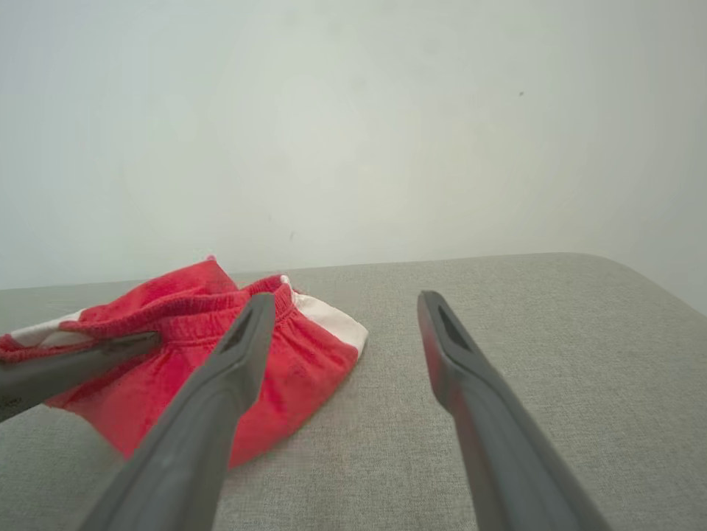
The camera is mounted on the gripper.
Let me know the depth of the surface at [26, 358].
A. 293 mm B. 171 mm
B. 171 mm
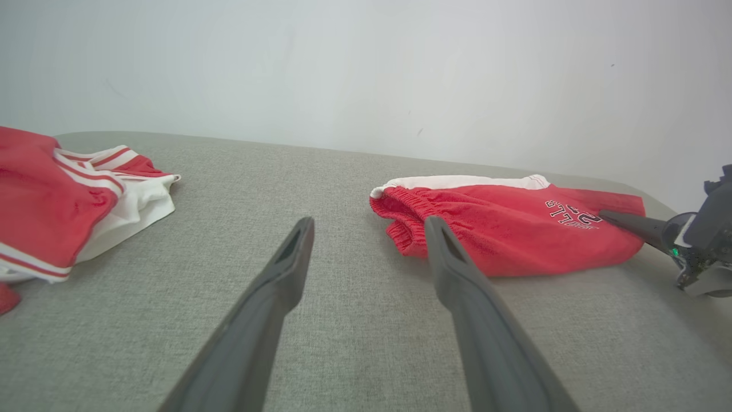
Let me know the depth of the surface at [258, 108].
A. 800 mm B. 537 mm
B. 537 mm
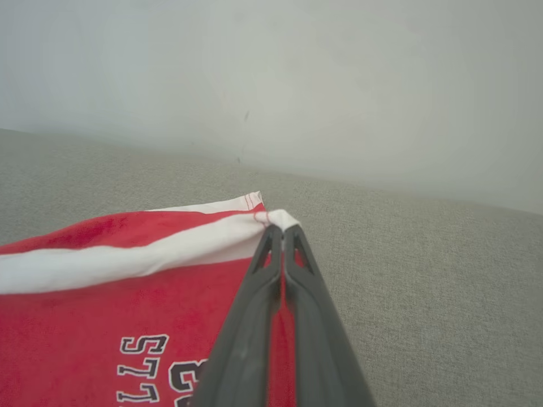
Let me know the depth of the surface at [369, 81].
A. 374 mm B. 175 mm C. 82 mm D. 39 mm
A. 374 mm
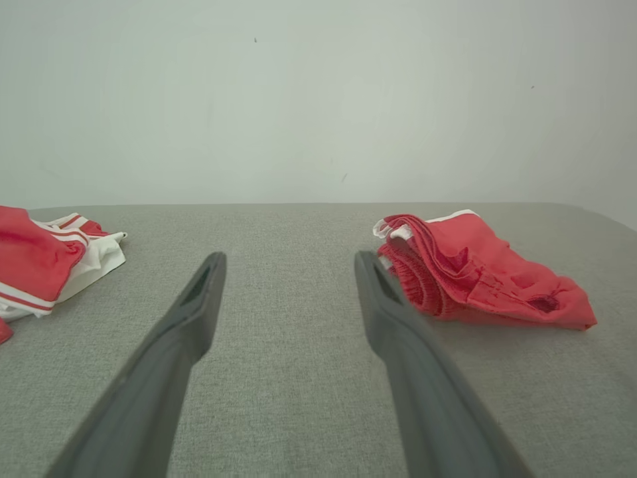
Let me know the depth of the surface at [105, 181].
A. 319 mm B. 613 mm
B. 613 mm
